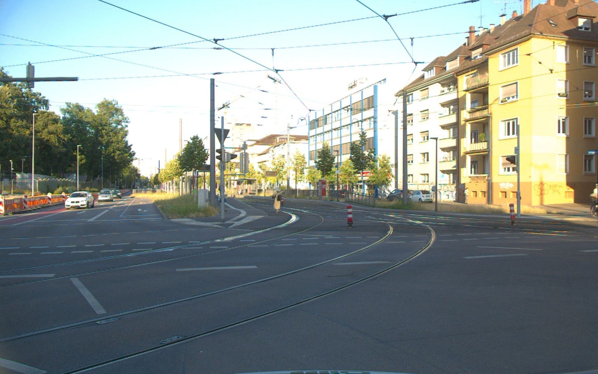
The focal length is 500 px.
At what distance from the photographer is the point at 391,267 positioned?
9.76 meters

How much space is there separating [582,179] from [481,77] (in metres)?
14.0

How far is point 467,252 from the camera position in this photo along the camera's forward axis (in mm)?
11732

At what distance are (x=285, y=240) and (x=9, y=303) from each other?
8304 millimetres

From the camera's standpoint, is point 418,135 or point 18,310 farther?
point 418,135

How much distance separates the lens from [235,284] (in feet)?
27.0

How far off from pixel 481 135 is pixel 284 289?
49.8m

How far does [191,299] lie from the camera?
7.03 m

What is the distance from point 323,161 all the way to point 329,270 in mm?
45523

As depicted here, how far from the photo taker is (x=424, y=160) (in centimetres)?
6895

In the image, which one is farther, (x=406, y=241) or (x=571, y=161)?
(x=571, y=161)

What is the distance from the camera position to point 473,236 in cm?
1519

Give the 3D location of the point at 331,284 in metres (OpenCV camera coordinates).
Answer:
(0.44, 1.54, 8.06)

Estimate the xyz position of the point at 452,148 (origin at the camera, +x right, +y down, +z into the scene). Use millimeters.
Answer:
(18951, -4336, 64162)

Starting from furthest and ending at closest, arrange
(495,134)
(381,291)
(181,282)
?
(495,134) → (181,282) → (381,291)

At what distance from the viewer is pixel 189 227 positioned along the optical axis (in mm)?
19807

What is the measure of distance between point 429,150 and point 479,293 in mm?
62108

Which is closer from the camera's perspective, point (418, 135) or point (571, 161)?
point (571, 161)

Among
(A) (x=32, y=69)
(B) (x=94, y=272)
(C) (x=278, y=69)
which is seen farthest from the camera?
(A) (x=32, y=69)

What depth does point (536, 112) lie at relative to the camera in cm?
4627

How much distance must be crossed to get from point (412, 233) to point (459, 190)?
155 feet

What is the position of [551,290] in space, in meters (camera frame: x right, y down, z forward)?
(3.60, 1.47, 7.30)

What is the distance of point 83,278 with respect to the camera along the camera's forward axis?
881cm
